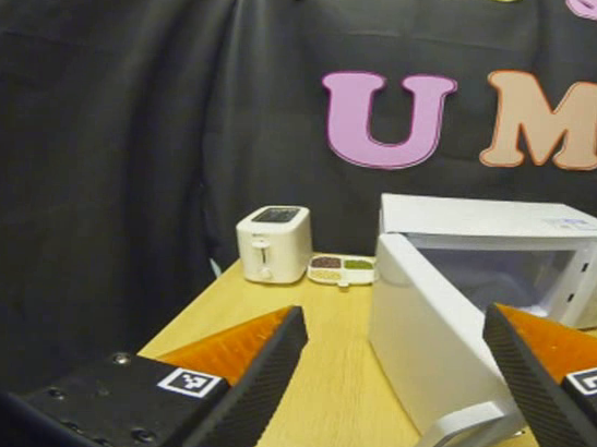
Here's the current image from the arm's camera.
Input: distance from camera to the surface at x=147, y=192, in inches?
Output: about 29.9 inches
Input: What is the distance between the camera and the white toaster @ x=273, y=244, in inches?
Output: about 26.6 inches
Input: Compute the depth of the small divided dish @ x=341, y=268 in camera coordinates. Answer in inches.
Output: about 31.1 inches
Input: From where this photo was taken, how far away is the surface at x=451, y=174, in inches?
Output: about 28.7 inches
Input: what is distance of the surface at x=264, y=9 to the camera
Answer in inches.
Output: about 27.0 inches
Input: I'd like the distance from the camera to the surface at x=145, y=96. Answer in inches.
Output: about 26.4 inches
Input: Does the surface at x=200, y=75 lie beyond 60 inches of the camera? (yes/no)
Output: no
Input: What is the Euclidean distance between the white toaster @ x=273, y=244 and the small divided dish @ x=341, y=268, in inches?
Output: about 7.8 inches
